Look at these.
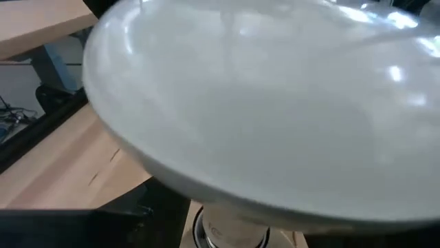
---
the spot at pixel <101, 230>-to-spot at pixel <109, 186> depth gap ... 8.5 in
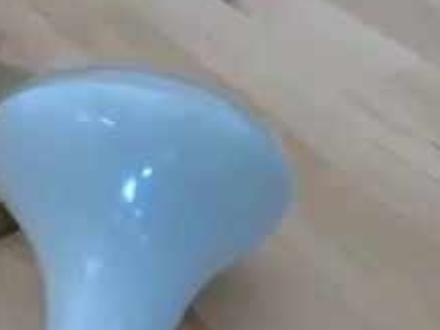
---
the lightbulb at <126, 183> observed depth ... 6.1 in
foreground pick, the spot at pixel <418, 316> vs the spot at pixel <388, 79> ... the spot at pixel <418, 316>
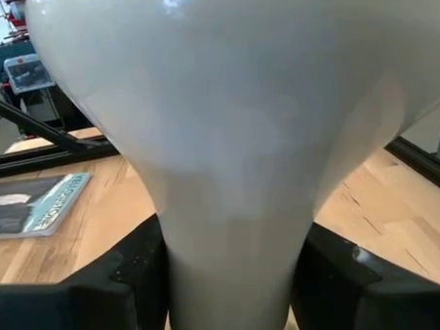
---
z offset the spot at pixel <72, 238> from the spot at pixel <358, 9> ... 13.3 in
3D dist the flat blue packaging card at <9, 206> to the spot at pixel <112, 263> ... 19.4 in
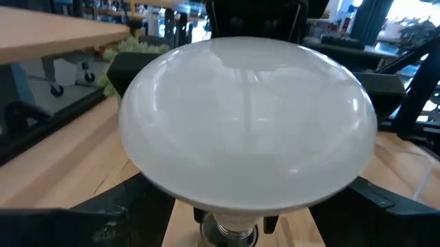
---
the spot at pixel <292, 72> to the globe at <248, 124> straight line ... 1.2 in
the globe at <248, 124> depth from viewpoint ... 2.5 in
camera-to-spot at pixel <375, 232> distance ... 2.4 in
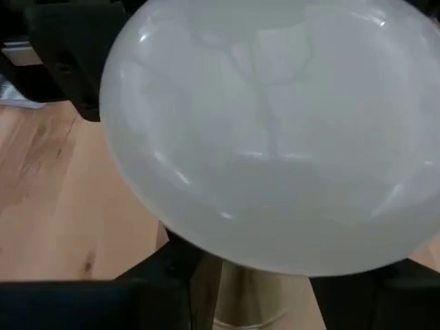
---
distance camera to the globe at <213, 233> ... 2.4 in
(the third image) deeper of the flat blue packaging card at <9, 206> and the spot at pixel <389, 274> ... the flat blue packaging card at <9, 206>
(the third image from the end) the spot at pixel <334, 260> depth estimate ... 2.8 in
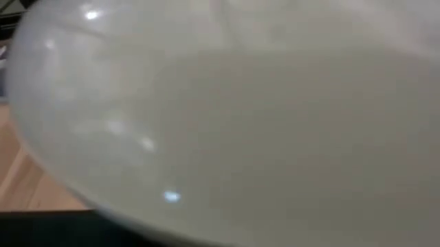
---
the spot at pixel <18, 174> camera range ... 8.9 in
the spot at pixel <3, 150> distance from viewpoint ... 9.7 in
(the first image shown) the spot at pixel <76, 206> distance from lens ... 9.1 in
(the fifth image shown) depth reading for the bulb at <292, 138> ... 2.5 in
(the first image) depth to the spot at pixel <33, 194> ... 9.7 in
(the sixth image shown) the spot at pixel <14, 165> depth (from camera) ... 9.2 in
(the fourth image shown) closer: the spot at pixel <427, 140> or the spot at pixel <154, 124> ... the spot at pixel <154, 124>
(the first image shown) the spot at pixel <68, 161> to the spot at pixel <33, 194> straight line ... 2.0 in
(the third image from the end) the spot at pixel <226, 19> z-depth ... 5.0 in
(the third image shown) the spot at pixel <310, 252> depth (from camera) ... 3.1 in
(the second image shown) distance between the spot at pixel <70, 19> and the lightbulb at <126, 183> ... 7.8 in
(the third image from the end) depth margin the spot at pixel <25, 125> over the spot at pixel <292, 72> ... 10.9 in
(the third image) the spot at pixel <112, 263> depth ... 2.5 in
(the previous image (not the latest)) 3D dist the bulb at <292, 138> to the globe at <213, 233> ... 1.0 in
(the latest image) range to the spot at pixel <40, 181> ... 8.7 in
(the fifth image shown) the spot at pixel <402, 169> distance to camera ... 2.3 in
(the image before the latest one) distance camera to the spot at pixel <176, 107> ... 2.6 in
